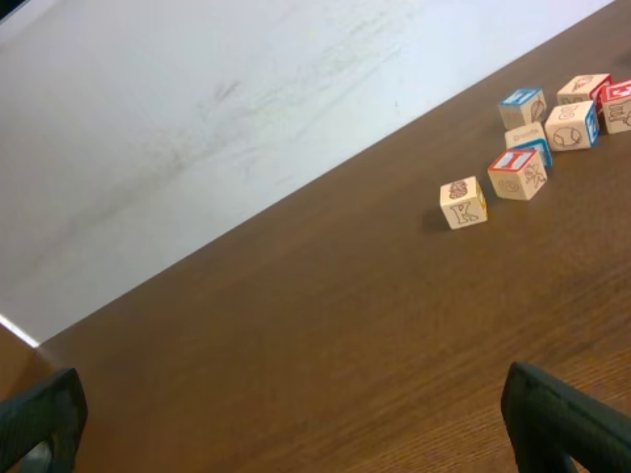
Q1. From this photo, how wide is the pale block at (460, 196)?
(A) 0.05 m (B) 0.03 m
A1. B

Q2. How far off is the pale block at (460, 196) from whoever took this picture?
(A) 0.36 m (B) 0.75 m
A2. A

